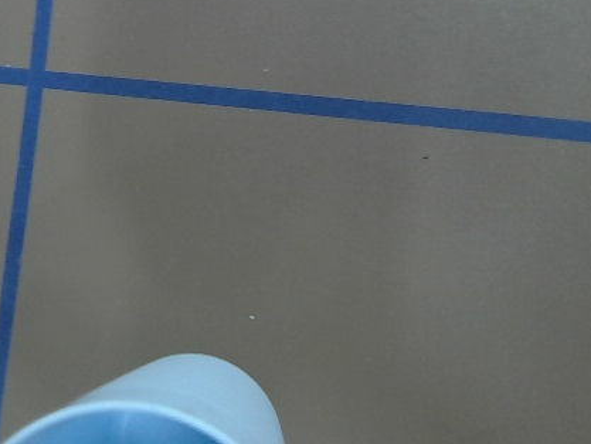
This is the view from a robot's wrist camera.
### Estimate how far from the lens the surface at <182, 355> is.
Approx. 332 mm.

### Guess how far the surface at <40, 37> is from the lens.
Approx. 354 mm.

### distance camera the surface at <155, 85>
Approx. 348 mm.

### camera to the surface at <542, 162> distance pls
Approx. 330 mm.

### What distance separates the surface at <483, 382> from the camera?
Approx. 336 mm.

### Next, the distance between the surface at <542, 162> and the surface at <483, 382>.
Approx. 112 mm.

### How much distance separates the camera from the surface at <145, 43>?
Approx. 348 mm.

